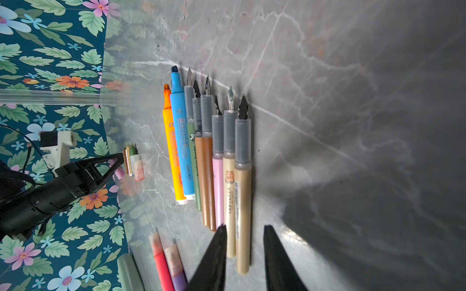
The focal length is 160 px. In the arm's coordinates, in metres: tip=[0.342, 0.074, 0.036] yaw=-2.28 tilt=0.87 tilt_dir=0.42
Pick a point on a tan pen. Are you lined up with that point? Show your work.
Tan pen: pixel (243, 201)
Spot straight below the gripper: (266, 217)
Error right in the picture ≈ -0.013 m
Error up in the picture ≈ 0.009 m
Picture right, in the arm's axes = (cos(yaw), sin(yaw)) = (cos(-2.28), sin(-2.28)) = (-0.651, -0.759)
Picture up, in the arm's axes = (-sin(yaw), cos(yaw)) = (0.759, -0.651)
Move = error right * picture right + error up * picture up = -0.013 * (-0.651, -0.759) + 0.009 * (0.759, -0.651) = (0.015, 0.004) m
Goal = tip + move = (0.342, 0.074) + (0.015, 0.004) = (0.357, 0.078) m
Distance to move = sqrt(0.015^2 + 0.004^2) = 0.016 m
Lined up (within 0.02 m)? 0.016 < 0.02, so yes
